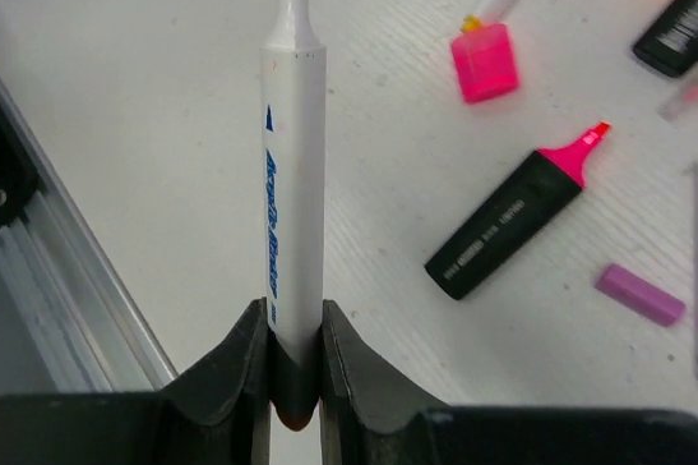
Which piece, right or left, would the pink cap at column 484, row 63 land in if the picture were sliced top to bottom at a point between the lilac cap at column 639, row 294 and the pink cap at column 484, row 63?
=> left
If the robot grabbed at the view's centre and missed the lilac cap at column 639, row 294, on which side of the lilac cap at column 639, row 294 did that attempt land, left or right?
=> left
